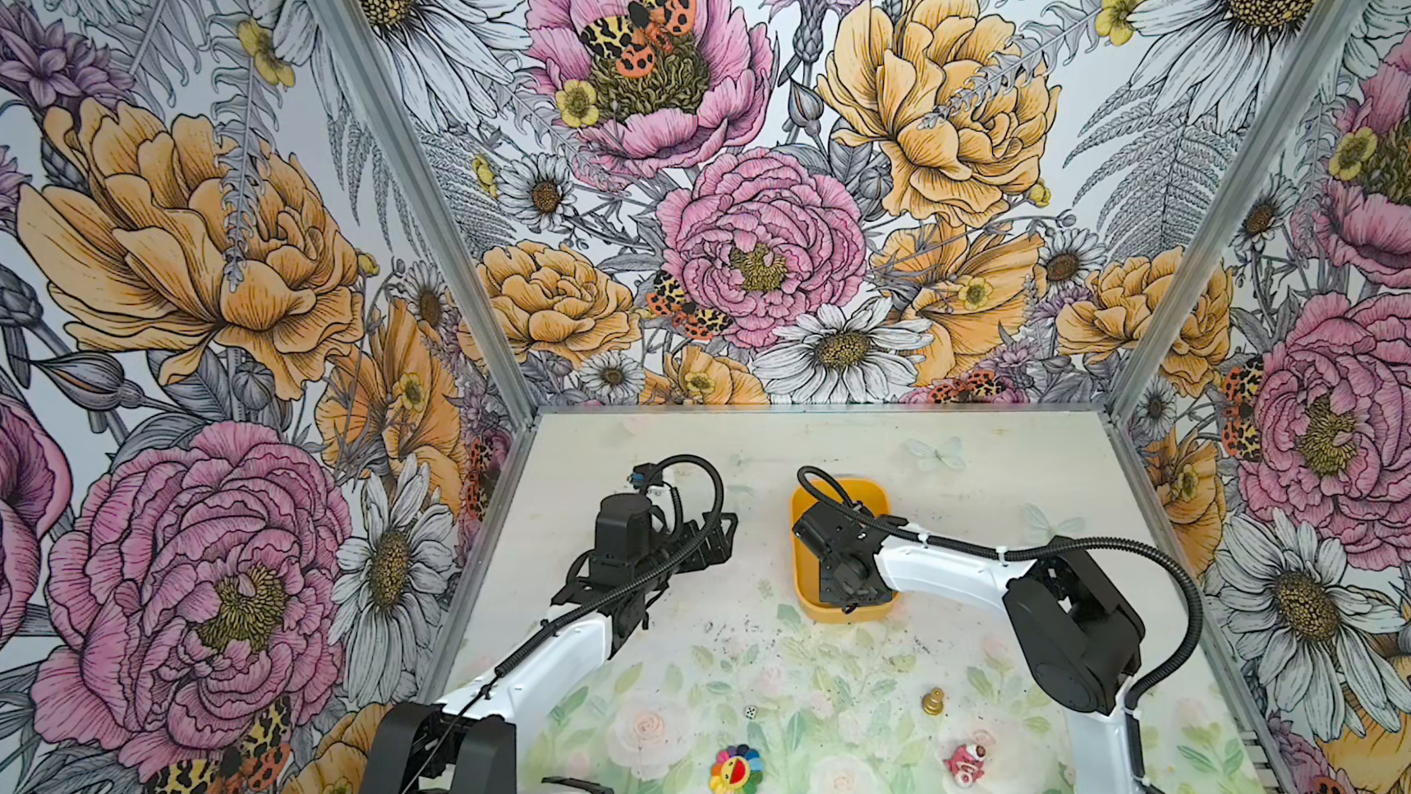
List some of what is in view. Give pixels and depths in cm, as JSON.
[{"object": "small gold bell", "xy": [932, 703], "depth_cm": 85.0}, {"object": "pink strawberry toy", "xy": [967, 765], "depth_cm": 77.6}, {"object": "rainbow flower toy", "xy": [737, 771], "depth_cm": 80.0}]
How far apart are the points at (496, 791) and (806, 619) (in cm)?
56.5
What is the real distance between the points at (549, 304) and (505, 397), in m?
0.230
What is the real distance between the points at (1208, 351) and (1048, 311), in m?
0.258
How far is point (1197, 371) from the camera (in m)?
1.051
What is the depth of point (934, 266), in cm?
104.8
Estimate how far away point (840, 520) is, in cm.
78.1
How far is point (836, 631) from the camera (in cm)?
93.5
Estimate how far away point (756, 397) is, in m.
1.265
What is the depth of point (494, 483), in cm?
117.7
